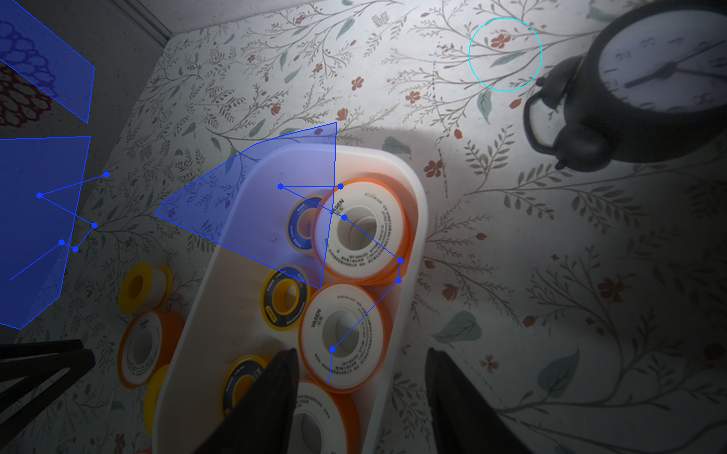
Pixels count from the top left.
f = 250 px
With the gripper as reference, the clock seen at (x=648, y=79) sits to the right.
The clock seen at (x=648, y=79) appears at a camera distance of 160 millimeters.
